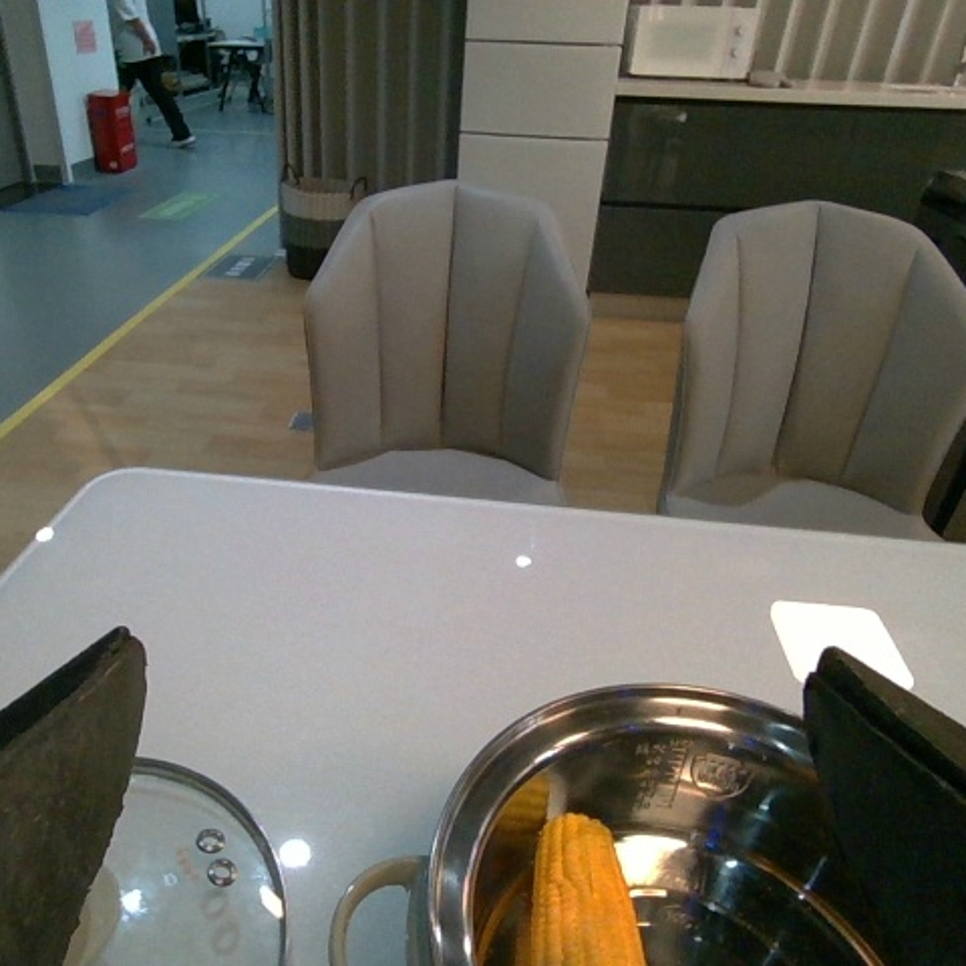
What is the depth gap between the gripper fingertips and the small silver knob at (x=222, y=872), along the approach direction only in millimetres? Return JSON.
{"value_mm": 214}

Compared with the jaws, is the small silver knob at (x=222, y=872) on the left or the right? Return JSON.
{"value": "left"}

